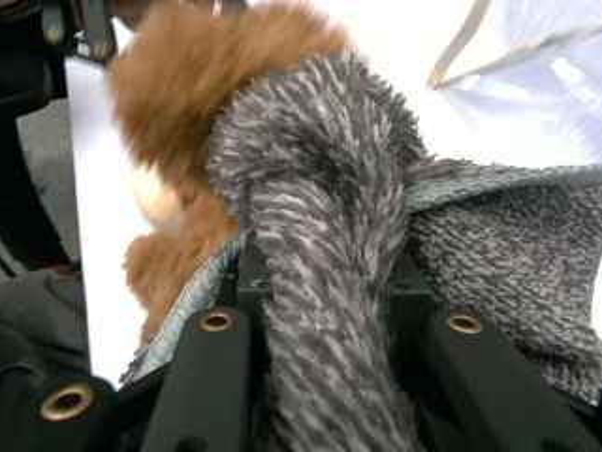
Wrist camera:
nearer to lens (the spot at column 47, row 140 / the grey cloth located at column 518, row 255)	The grey cloth located at column 518, row 255
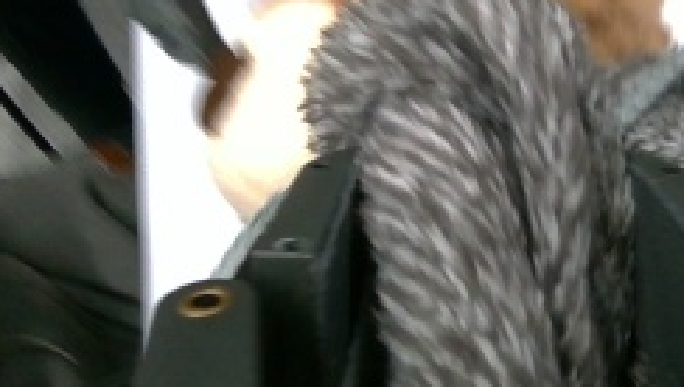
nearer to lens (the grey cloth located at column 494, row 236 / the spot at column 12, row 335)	The grey cloth located at column 494, row 236
